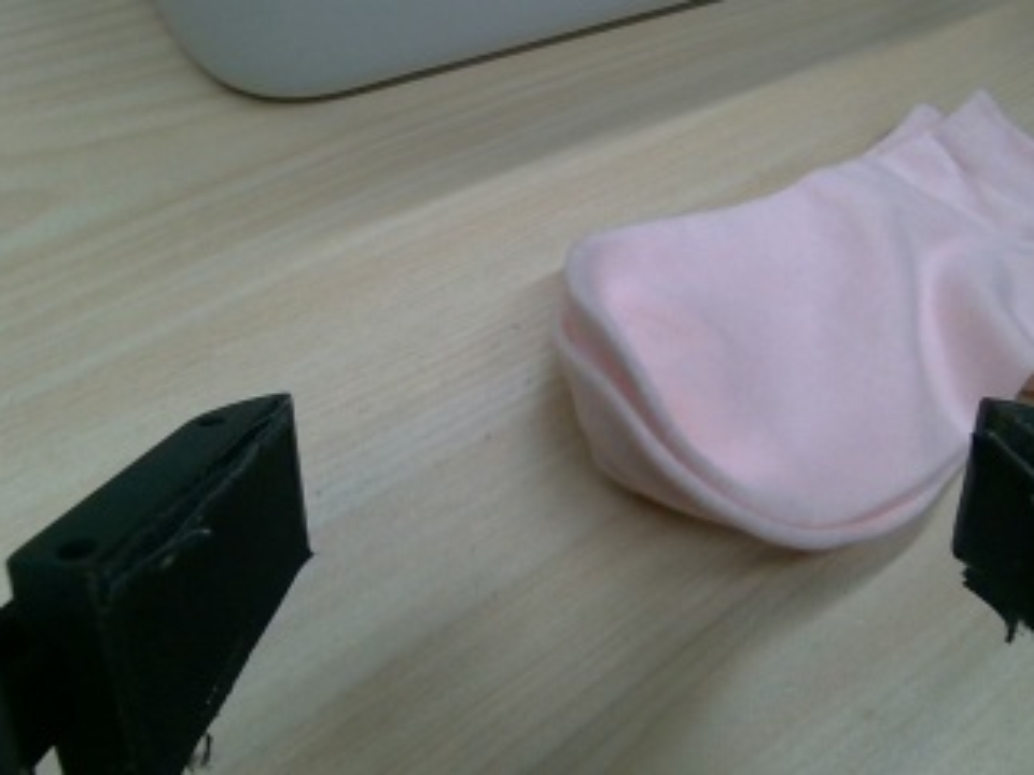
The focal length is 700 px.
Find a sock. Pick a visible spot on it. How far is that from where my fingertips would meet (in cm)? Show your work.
Where the fingertips would meet: pixel (625, 434), depth: about 11.4 cm
Sock: pixel (851, 340), depth: about 15.9 cm
Ahead = object depth - fingertip depth = 15.9 - 11.4 = 4.5 cm
Right of the fingertips: about 5.5 cm
Down from the fingertips: about -1.8 cm
Straight-line distance = sqrt(ahead^2 + right^2 + down^2) = sqrt(4.5^2 + 5.5^2 + (-1.8)^2) = 7.3 cm
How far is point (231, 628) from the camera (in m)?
0.074
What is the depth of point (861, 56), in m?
0.239
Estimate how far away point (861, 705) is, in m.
0.126
